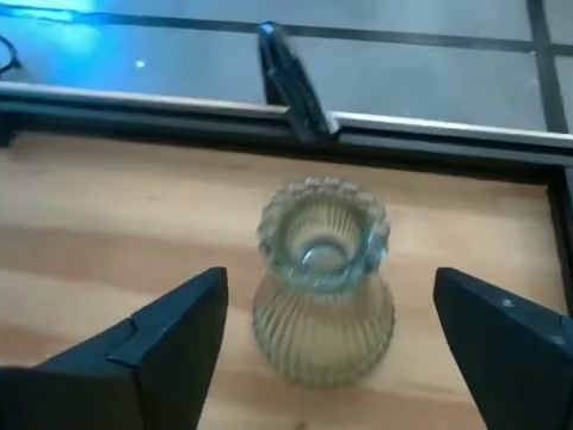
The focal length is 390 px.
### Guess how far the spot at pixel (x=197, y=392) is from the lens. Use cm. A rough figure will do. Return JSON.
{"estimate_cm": 8}

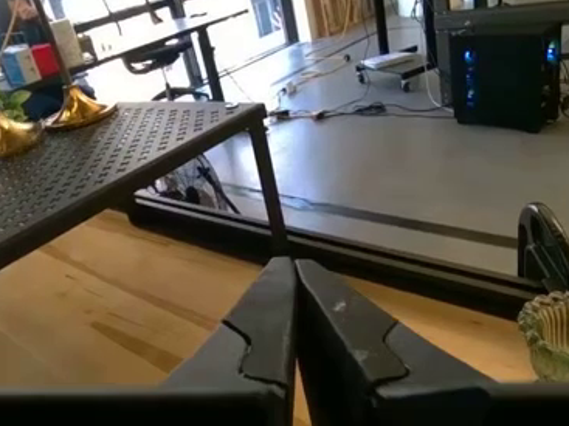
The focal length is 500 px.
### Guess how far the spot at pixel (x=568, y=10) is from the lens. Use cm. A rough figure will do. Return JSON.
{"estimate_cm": 251}

